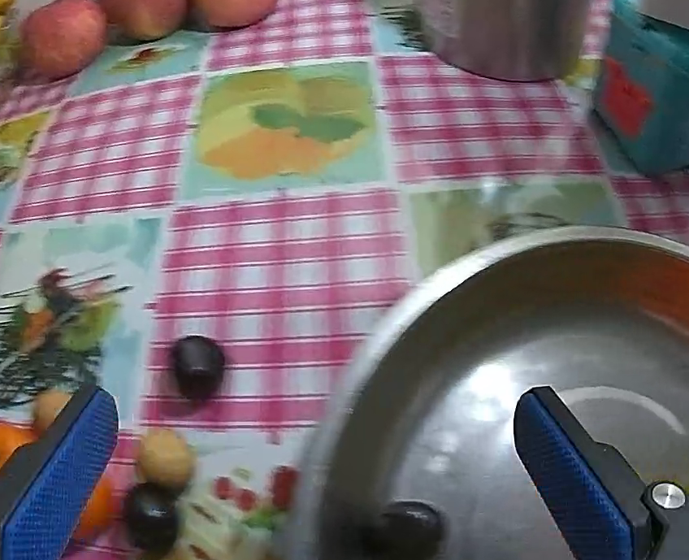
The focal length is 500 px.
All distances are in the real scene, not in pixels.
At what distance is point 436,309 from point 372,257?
58mm

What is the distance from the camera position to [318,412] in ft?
0.66

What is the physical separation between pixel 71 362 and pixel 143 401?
0.158ft

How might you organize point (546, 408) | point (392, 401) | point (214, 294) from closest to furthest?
point (546, 408) < point (392, 401) < point (214, 294)

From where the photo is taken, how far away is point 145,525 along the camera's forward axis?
16.0 cm

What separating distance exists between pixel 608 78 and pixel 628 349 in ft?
0.52

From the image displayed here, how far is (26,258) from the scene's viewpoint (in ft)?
0.84

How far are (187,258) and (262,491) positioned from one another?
0.12 m

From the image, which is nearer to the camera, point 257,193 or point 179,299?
point 179,299

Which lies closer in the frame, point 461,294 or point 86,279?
point 461,294

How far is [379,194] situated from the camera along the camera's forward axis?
0.26 meters

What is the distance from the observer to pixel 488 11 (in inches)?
10.46

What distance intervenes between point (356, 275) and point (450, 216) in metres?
0.06

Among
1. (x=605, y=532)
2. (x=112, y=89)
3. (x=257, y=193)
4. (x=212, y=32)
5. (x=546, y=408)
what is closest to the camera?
(x=605, y=532)

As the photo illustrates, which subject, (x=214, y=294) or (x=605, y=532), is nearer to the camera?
(x=605, y=532)

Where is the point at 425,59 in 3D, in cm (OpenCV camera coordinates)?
(5.8, -15.2, 32.0)

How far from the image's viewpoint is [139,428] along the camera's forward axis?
7.92 inches

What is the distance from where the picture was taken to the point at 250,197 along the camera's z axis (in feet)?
0.86

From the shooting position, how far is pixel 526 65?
28.9cm

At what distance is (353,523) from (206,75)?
0.984 feet

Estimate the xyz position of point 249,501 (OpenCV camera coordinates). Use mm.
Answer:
(-37, 89, 184)

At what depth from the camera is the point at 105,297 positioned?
0.24m

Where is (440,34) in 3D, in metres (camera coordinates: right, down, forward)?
(0.067, -0.163, 0.301)
